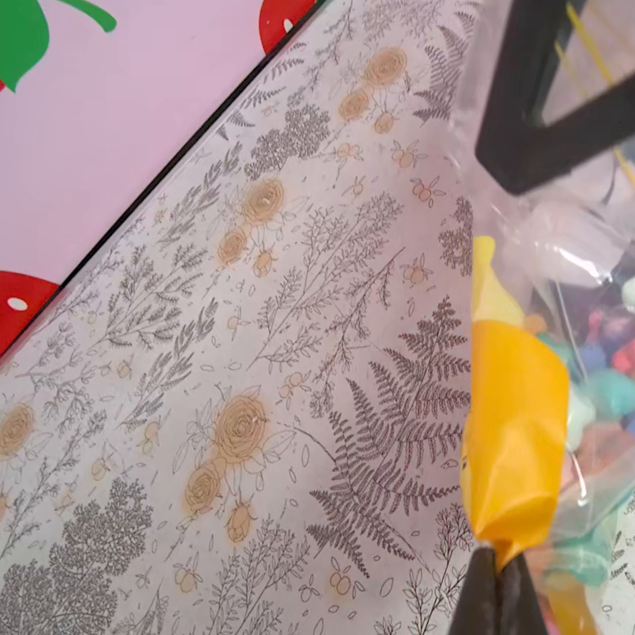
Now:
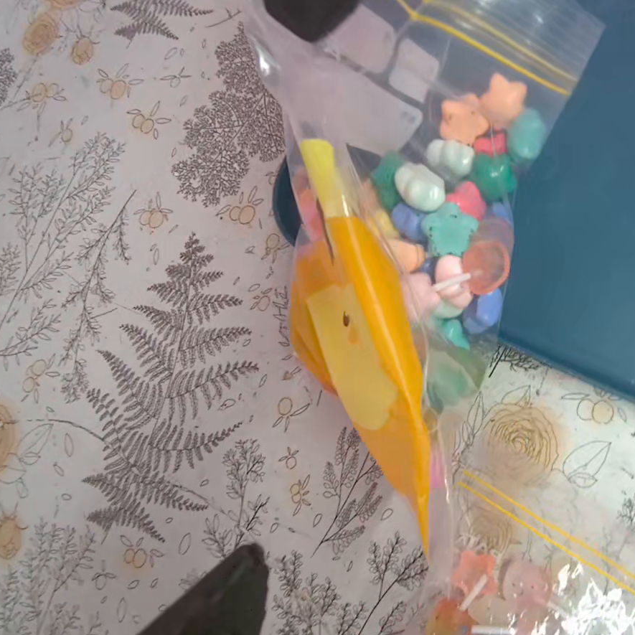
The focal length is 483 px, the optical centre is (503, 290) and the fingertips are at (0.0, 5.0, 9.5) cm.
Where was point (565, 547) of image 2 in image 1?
out of view
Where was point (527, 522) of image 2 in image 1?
out of view
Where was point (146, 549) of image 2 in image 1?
[350, 579]
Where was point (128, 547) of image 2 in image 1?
[335, 571]
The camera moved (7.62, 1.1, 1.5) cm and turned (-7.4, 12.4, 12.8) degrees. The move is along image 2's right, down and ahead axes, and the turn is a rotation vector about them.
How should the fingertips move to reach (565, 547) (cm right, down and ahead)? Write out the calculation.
In image 1: out of view, so can't triangulate
Estimated depth ≈ 22.3 cm
Right of the camera ≈ 2.9 cm
Down from the camera ≈ 11.1 cm
Offset = (right, down, depth) - fingertips = (2.9, 11.1, 22.3) - (0.0, 5.0, 9.5) = (2.9, 6.1, 12.8) cm
Between the fingers? no
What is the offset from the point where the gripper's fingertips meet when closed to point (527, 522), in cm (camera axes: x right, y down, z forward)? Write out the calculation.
In image 1: out of view, so can't triangulate
Estimated depth ≈ 22.7 cm
Right of the camera ≈ 1.2 cm
Down from the camera ≈ 10.2 cm
Offset = (right, down, depth) - fingertips = (1.2, 10.2, 22.7) - (0.0, 5.0, 9.5) = (1.2, 5.2, 13.2) cm
Between the fingers? no
